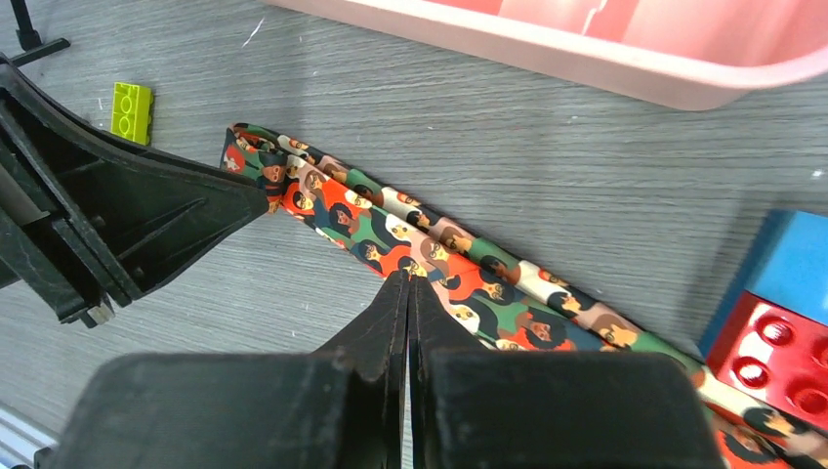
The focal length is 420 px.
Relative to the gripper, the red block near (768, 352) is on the right.
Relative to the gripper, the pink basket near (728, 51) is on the right.
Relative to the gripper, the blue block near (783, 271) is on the right.
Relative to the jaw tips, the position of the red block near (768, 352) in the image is lower.
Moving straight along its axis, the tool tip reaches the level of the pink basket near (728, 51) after 3.3 inches.
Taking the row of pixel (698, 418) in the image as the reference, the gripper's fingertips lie above it.
